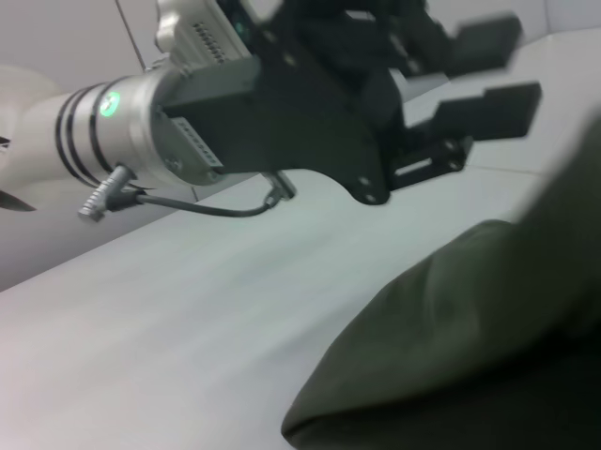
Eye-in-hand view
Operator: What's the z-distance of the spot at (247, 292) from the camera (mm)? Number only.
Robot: 527
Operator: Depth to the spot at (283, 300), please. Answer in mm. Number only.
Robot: 493
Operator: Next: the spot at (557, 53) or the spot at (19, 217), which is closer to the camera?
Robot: spot at (19, 217)
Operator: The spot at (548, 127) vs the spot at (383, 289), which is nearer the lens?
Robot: spot at (383, 289)
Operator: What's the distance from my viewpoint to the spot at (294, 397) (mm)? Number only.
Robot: 369
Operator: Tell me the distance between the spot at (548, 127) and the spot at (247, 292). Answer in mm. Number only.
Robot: 415
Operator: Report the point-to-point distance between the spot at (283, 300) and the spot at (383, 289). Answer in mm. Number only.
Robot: 96
